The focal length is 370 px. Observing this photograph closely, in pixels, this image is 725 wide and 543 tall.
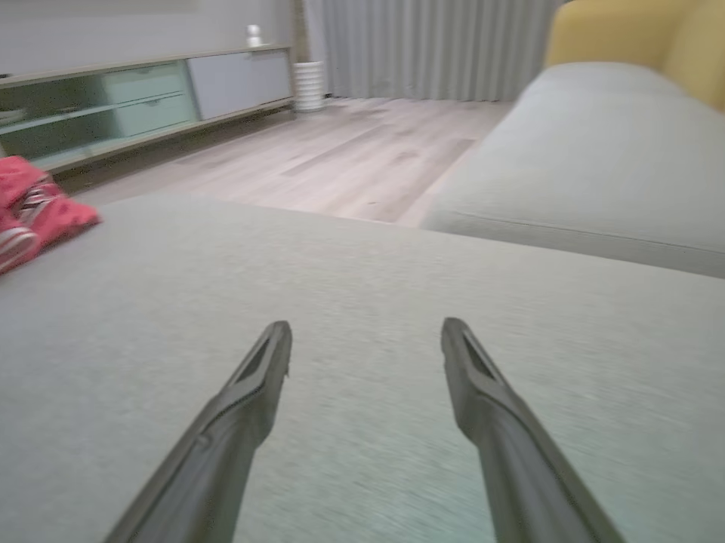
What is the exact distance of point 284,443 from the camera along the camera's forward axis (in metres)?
0.164

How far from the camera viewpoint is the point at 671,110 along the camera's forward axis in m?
0.877

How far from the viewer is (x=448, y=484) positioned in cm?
14.3

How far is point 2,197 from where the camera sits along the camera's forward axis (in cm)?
35.6

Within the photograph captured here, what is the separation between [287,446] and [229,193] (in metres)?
1.592

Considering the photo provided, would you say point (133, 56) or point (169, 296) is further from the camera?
point (133, 56)

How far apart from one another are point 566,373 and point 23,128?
2.126 m

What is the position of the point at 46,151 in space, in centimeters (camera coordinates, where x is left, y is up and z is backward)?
(145.5, 55.3, -170.6)

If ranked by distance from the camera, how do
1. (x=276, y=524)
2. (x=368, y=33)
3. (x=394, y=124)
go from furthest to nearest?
1. (x=368, y=33)
2. (x=394, y=124)
3. (x=276, y=524)

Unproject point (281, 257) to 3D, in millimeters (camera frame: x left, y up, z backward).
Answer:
(69, 12, -320)

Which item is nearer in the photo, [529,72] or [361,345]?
[361,345]

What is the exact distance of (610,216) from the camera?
0.447 m

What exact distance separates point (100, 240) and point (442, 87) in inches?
142.32

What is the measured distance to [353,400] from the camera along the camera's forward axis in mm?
182

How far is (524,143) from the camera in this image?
26.89 inches

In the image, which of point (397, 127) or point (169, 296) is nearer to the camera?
point (169, 296)

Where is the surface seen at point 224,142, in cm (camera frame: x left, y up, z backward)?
(88.8, 83.0, -245.5)

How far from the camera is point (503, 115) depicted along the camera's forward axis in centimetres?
272.8

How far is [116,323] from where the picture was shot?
0.252 metres

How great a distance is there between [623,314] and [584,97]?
1.067 meters

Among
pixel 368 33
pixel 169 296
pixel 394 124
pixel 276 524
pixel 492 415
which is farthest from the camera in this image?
pixel 368 33

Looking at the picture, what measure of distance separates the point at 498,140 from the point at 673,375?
64.1 centimetres

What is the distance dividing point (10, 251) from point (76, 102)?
6.336 ft
